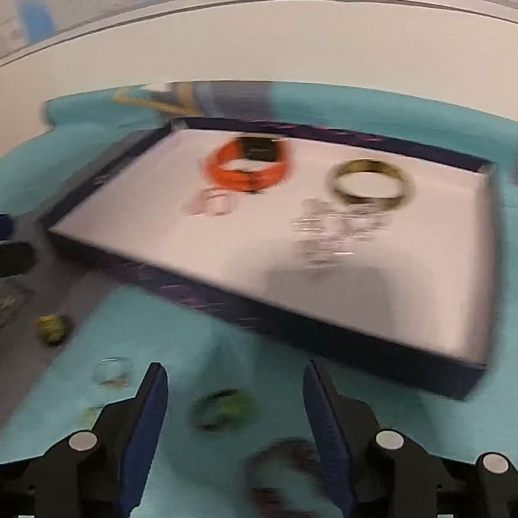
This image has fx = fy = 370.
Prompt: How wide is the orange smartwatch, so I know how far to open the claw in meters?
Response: 0.069m

